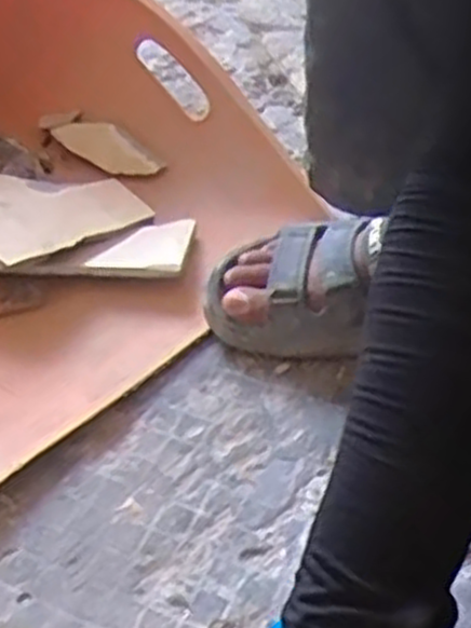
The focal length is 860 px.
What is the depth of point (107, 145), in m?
0.784
